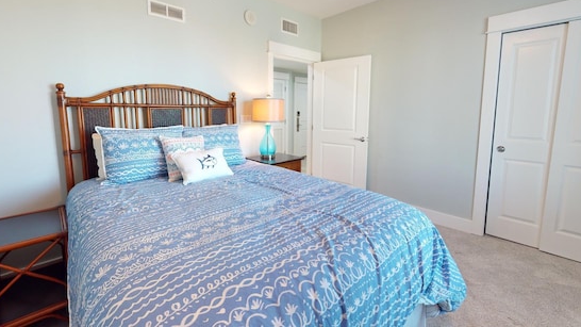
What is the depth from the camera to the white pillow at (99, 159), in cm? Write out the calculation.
Edges: (95, 133), (104, 179)
Actual span across the view ≈ 34.9 cm
Apparent span = sqrt((104 - 95)^2 + (179 - 133)^2) = 47 px
Focal length ≈ 260 px
Depth = focal length * actual span / apparent span = 260 * 34.9 / 47 = 193.1 cm
